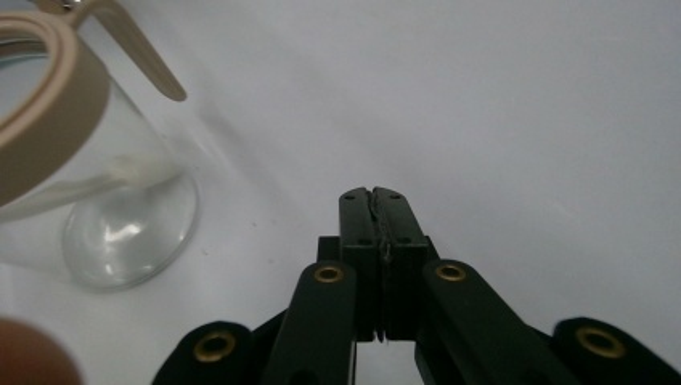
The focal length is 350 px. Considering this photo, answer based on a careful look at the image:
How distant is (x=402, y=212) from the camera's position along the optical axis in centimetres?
9.1

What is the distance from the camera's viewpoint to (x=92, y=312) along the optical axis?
160 mm

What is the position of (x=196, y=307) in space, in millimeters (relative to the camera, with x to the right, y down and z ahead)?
(-65, 52, 157)

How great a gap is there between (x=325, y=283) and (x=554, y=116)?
186 millimetres

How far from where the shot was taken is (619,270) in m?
0.149

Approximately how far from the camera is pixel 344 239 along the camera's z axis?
0.080 metres

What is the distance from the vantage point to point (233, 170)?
193 mm

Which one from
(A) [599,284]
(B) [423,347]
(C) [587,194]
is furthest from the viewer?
(C) [587,194]

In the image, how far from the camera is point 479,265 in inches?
6.12

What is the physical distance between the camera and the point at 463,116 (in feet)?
0.653

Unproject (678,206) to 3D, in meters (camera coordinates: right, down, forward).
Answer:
(0.158, 0.007, 0.162)

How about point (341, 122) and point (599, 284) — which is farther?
point (341, 122)

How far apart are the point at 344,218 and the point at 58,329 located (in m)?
0.156

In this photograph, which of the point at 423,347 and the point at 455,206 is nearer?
the point at 423,347

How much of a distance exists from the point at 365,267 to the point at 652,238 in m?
0.155

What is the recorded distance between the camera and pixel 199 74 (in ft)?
0.769

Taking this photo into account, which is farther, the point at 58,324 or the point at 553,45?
the point at 553,45

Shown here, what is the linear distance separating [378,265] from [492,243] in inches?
4.04

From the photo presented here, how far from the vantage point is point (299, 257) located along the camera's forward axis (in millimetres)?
165

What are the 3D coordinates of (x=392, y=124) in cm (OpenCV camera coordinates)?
(3.0, -3.9, 20.0)

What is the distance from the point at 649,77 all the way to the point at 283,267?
0.769 ft

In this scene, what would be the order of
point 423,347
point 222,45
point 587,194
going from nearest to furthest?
point 423,347, point 587,194, point 222,45

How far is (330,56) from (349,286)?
0.198 meters
